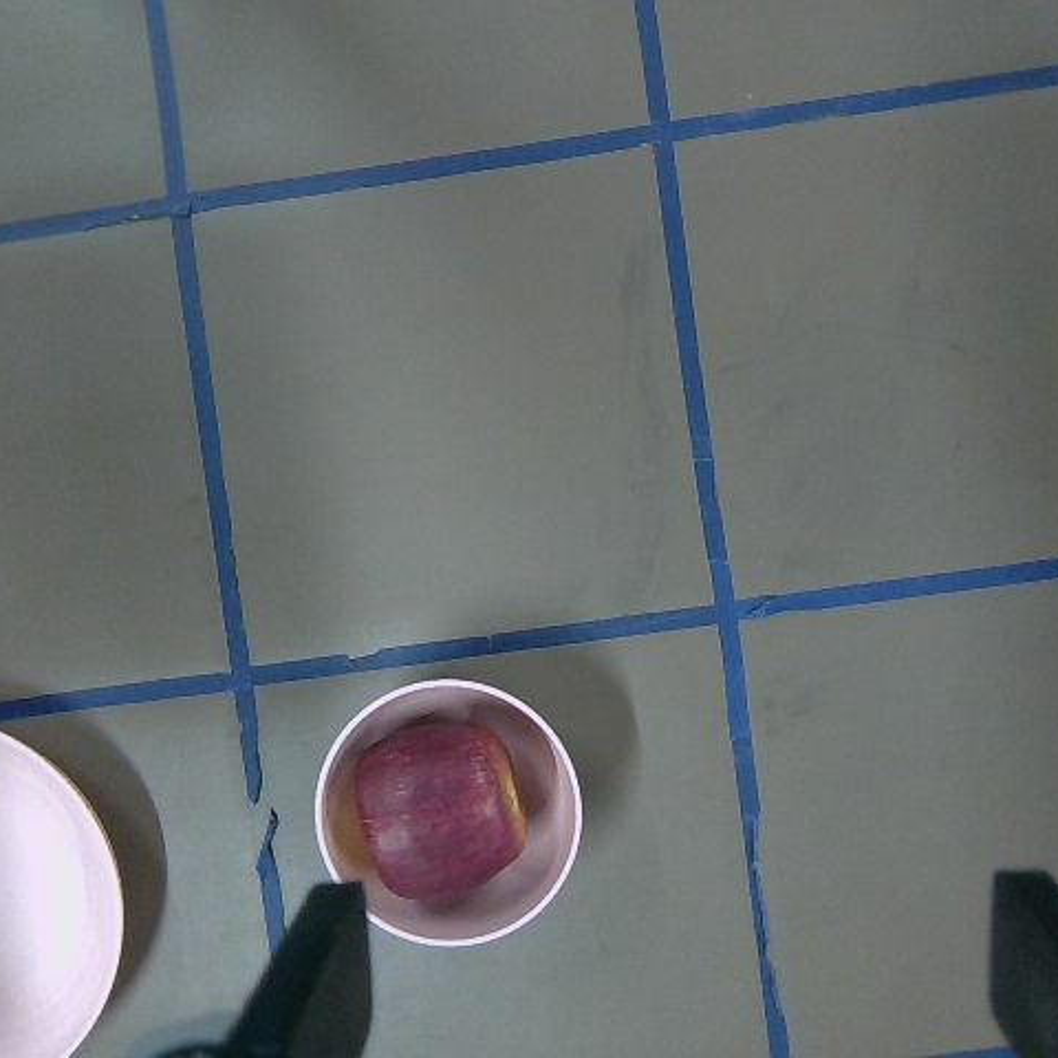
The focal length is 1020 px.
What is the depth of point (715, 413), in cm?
49.9
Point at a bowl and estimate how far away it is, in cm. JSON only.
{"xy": [521, 891], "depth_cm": 49.1}
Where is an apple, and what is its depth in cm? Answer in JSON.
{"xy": [439, 794], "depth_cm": 47.5}
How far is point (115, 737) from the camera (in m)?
0.51
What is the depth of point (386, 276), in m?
0.50
